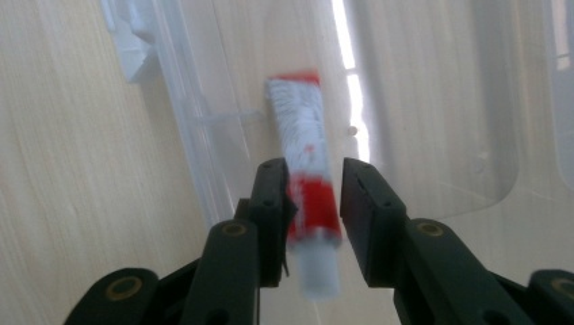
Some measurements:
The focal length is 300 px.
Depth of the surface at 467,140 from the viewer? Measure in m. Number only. 0.200
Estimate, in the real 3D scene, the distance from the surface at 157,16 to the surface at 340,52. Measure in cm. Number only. 11.6
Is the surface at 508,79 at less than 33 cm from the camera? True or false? true
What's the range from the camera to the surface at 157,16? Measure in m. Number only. 0.180
